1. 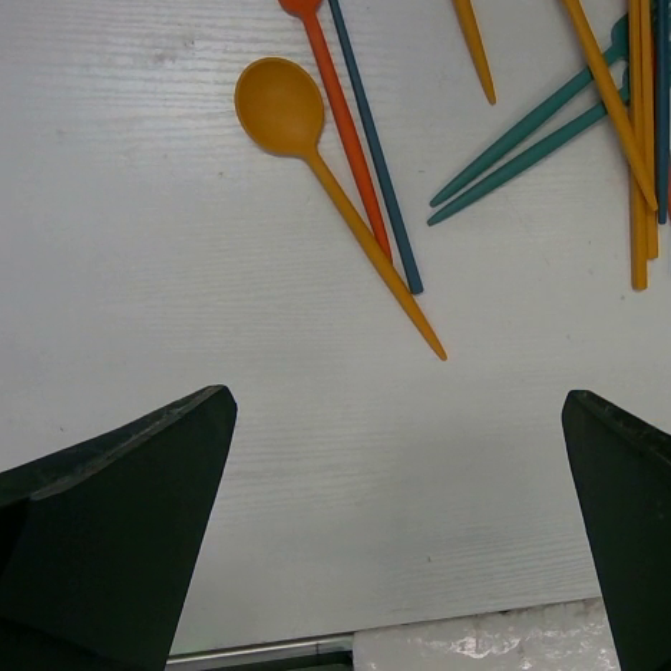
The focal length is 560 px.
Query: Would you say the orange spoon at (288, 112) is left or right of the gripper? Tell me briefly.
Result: Left, no doubt.
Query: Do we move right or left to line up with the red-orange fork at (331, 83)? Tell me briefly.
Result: Left, I think.
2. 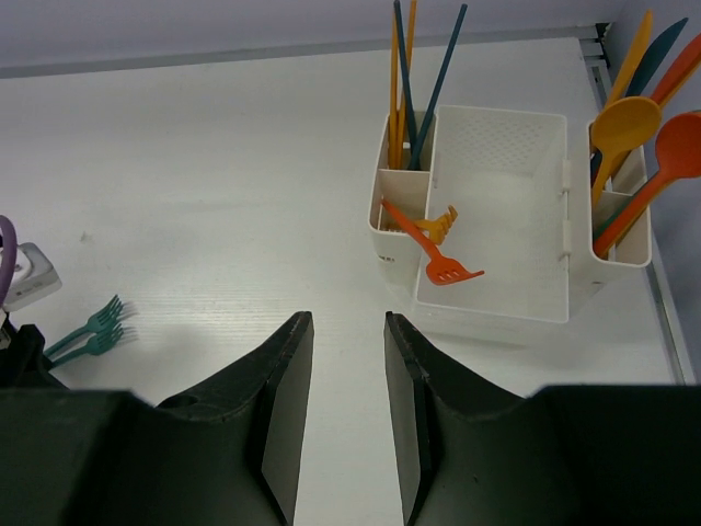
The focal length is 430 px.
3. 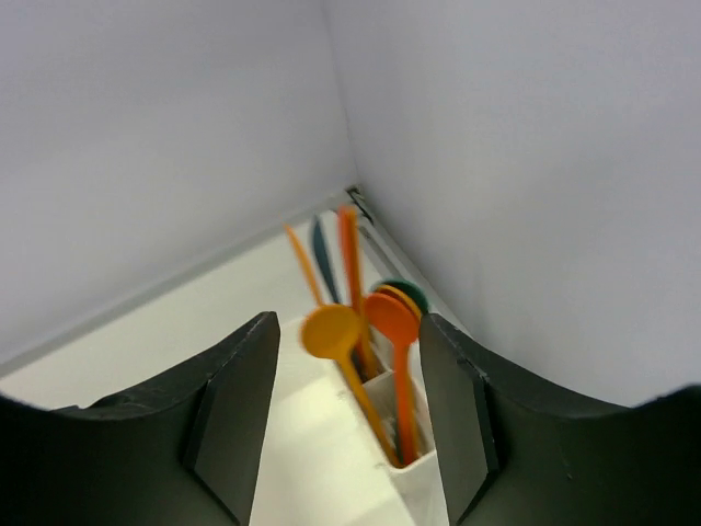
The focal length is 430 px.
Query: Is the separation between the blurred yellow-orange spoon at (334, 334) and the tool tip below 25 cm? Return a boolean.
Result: true
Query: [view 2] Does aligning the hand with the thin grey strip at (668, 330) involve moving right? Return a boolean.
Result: true
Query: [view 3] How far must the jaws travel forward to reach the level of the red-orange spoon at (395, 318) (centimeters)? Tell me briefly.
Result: Around 6.5 cm forward.
